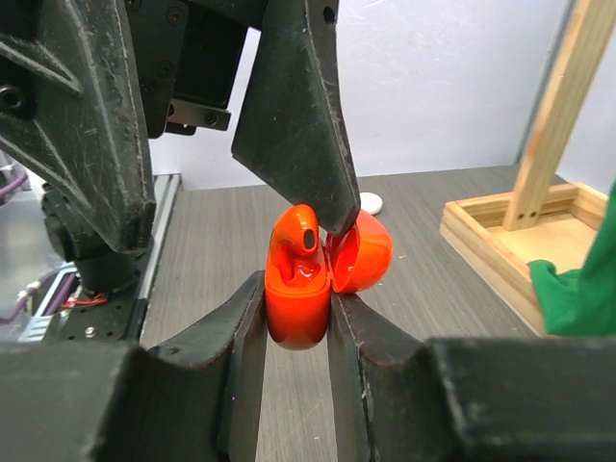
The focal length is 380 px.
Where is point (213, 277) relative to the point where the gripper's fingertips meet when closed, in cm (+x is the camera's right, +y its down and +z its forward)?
(-11.5, 3.7, 34.4)

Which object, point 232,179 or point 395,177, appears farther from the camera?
point 232,179

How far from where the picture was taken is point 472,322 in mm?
422

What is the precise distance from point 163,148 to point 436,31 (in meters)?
0.533

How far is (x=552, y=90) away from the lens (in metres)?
0.443

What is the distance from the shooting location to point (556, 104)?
1.472 ft

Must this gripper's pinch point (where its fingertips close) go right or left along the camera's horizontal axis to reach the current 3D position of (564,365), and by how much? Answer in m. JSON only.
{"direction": "right", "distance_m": 0.025}

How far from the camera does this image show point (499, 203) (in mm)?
541

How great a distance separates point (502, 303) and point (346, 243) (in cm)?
40.7

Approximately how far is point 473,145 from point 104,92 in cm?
82.6

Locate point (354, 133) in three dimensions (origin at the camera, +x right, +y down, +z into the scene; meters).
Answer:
(0.101, -0.198, 0.733)

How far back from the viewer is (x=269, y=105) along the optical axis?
0.459 feet

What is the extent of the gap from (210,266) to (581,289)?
16.12 inches

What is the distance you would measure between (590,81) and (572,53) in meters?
0.050

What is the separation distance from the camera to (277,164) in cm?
13.8

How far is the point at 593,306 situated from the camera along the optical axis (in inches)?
11.92

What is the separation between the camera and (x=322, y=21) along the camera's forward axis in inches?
5.16

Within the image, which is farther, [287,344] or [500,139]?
[500,139]

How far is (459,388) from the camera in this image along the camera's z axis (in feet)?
0.102

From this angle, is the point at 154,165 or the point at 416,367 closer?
the point at 416,367

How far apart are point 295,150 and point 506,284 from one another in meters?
0.401

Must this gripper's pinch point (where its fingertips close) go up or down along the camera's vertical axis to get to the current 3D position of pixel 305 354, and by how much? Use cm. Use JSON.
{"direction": "down", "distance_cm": 10.6}

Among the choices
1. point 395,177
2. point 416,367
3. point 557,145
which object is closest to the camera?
point 416,367

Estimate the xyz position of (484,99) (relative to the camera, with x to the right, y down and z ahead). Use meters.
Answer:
(0.354, -0.264, 0.730)

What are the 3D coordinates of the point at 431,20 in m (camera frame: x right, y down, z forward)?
(0.219, -0.365, 0.636)

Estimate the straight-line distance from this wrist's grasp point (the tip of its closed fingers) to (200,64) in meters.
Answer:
0.096

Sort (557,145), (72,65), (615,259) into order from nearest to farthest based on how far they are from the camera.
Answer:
(72,65), (615,259), (557,145)
